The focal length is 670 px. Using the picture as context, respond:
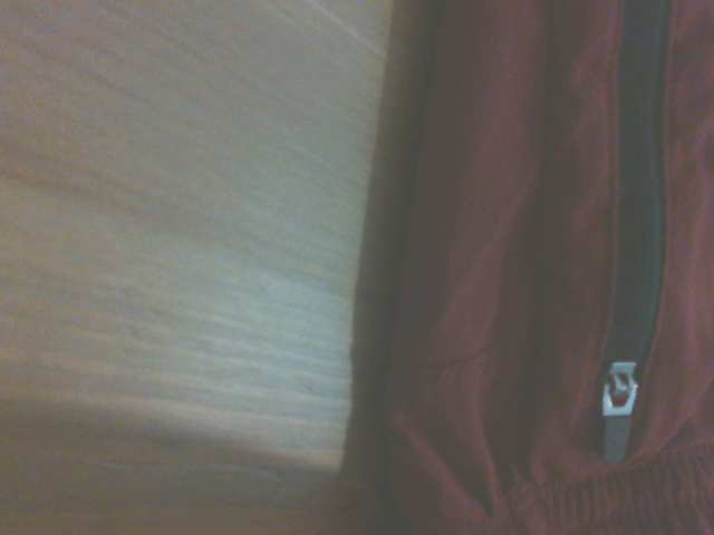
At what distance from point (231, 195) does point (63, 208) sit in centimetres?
2.6

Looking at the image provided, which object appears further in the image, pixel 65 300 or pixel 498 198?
pixel 498 198

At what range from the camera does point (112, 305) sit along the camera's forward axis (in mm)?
96

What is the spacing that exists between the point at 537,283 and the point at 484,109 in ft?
0.113

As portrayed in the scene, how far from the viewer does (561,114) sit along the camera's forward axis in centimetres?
12.8

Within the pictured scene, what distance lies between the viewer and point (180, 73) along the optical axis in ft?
0.322

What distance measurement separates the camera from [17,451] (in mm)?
90

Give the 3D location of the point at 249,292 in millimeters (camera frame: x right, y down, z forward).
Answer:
(-17, 3, 111)

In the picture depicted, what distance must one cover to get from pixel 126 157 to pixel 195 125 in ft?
0.039

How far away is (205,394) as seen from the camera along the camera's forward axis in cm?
10.9

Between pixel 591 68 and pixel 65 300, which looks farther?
pixel 591 68

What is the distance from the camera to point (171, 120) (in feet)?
0.322

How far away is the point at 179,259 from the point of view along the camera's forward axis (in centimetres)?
10.2

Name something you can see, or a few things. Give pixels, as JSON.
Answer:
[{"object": "dark pocket zip", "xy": [638, 223]}]

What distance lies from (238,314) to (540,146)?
6.5 cm

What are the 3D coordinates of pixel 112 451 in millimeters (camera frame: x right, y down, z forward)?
(-35, 26, 99)

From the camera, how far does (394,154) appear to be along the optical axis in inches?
5.08
